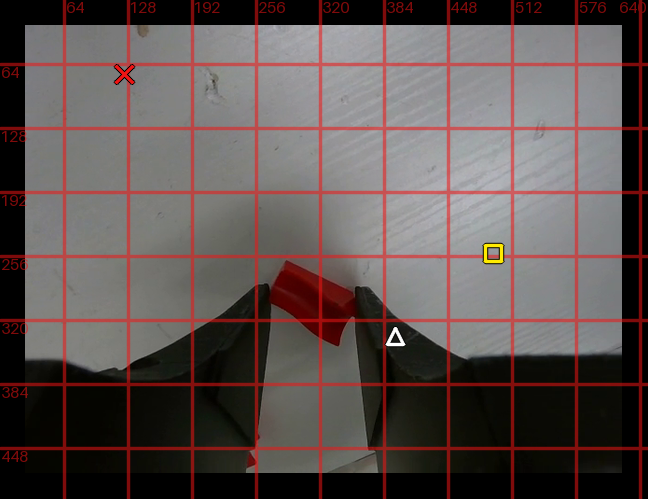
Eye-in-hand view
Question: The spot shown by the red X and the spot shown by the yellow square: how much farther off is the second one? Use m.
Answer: 0.031

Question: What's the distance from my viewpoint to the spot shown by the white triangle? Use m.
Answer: 0.091

